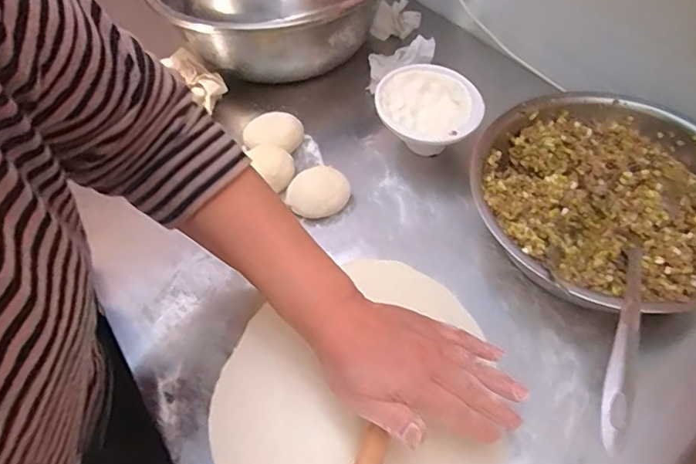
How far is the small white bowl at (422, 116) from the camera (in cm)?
59.3
